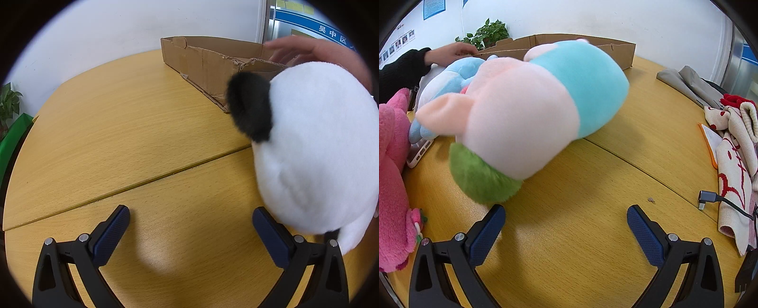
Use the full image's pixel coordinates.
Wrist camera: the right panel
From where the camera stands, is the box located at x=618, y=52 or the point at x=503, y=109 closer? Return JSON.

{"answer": "point at x=503, y=109"}

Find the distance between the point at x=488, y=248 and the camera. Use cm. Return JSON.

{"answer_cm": 7.9}

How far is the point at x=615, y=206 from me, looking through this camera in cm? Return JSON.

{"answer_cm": 13.7}

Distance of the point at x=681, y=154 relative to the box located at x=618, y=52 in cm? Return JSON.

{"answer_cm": 30.3}

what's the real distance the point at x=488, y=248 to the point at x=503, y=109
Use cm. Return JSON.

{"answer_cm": 9.6}

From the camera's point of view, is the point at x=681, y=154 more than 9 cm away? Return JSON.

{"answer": true}

